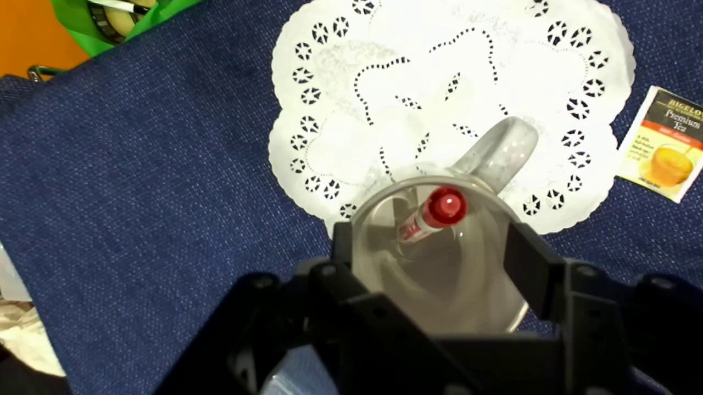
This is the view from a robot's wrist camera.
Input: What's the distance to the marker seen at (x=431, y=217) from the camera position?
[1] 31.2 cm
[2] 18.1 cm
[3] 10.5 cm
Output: 2
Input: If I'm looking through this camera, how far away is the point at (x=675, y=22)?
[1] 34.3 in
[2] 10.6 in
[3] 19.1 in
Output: 2
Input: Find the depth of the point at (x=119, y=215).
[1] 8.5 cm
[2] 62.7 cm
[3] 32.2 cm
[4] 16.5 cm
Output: 3
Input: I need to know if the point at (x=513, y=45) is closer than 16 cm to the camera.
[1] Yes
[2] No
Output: 2
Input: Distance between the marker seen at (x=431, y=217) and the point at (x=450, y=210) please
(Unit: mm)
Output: 10 mm
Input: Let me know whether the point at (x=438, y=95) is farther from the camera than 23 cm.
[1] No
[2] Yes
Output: 2
